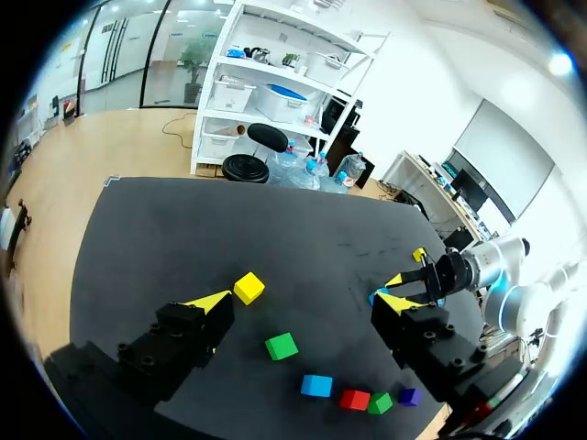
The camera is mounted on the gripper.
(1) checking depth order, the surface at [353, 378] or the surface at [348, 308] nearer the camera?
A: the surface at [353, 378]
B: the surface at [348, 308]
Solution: A: the surface at [353, 378]
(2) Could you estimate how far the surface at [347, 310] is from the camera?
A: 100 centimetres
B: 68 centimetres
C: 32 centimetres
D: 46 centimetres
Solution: C: 32 centimetres
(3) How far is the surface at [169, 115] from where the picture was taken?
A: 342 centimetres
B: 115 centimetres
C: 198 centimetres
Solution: C: 198 centimetres
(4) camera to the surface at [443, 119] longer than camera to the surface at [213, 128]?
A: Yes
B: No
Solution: A: Yes
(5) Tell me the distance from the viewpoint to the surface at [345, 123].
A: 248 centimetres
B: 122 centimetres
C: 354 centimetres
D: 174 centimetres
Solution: D: 174 centimetres
